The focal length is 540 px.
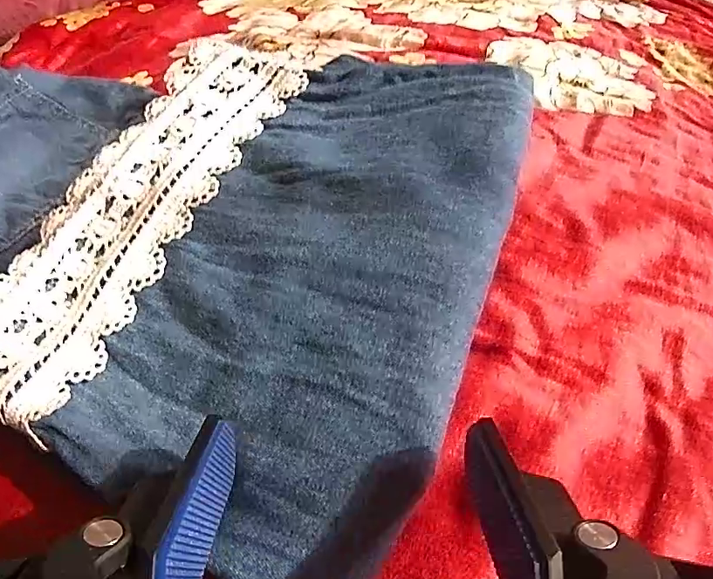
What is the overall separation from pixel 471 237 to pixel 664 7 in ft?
1.626

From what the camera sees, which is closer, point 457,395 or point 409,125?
point 457,395

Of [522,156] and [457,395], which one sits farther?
[522,156]

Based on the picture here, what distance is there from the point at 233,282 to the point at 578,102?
0.736 ft

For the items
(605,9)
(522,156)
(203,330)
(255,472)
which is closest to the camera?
(255,472)

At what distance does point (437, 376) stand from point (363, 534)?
4.6 centimetres

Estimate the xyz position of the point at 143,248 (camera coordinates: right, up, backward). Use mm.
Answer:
(-73, 15, -175)

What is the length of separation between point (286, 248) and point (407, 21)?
0.265m

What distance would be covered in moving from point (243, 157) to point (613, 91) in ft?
0.756

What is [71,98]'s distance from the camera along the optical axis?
270 millimetres

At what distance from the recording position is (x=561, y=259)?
17.9 cm

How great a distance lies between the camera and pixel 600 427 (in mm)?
137

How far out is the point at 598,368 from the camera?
14.9cm

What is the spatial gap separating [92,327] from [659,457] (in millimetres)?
175

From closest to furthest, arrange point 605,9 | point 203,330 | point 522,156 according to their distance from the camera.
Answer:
point 203,330, point 522,156, point 605,9

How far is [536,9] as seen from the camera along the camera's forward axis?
37.8 cm

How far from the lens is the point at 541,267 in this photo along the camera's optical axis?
179 mm

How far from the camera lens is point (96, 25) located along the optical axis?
1.400 feet

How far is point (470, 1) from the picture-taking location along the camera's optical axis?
0.401 meters

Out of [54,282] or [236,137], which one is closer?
[54,282]

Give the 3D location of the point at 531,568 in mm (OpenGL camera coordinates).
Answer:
(27, -42, -71)

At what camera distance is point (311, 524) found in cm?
11.8

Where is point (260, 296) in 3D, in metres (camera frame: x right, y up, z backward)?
(-0.029, -0.002, -0.158)
